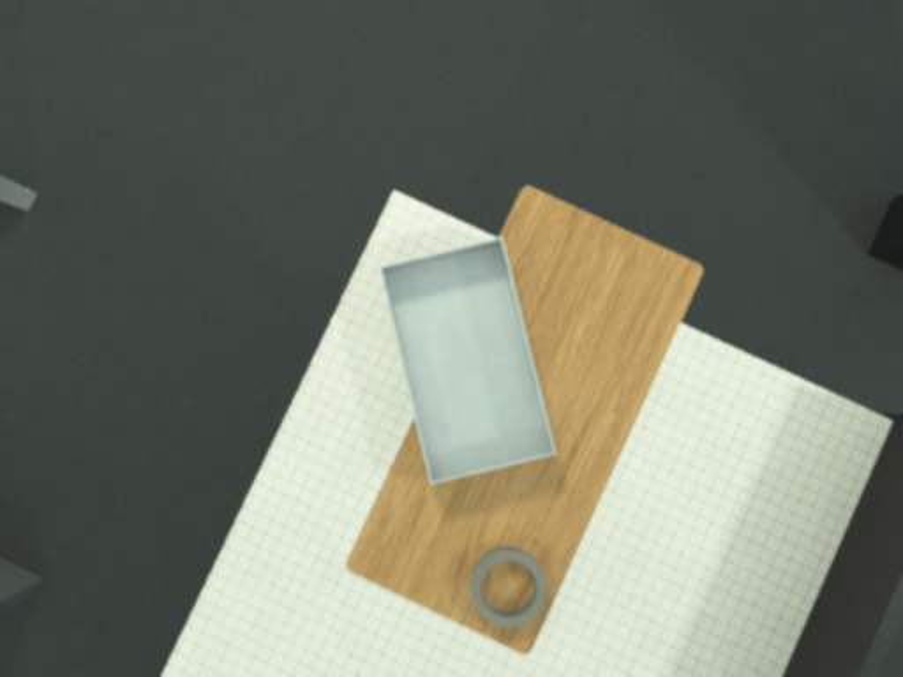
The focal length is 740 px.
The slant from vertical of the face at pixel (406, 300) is 90 degrees.
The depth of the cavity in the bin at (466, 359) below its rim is 5.4 cm.
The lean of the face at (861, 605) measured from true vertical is 0 degrees.
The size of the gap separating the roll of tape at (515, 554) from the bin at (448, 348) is 11.3 cm.
